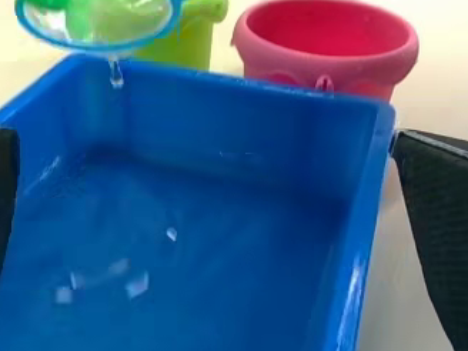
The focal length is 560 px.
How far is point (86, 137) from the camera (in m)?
0.348
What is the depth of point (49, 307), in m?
0.266
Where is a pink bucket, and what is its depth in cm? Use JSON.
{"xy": [340, 46], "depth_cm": 36.6}
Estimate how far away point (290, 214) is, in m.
0.318
